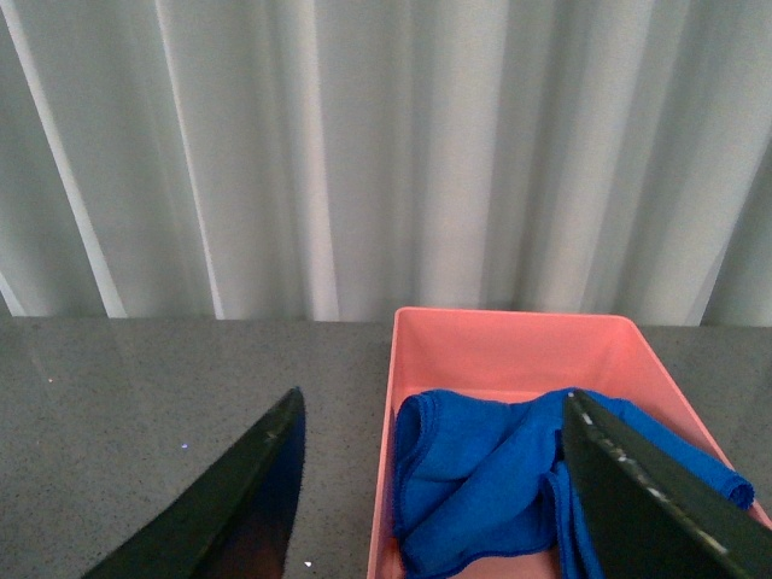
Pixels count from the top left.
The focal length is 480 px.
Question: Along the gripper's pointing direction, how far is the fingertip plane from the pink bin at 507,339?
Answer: About 13.8 in

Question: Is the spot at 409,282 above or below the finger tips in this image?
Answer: Above

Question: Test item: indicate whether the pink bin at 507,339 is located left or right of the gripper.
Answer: Right

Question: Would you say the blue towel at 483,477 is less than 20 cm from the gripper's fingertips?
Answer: No

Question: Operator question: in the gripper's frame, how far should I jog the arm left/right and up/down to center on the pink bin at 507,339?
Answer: Right: 4.8 in, down: 9.2 in

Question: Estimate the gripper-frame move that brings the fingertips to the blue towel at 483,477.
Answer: Right: 2.6 in, down: 9.5 in, forward: 7.0 in

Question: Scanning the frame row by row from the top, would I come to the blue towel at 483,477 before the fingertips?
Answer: No

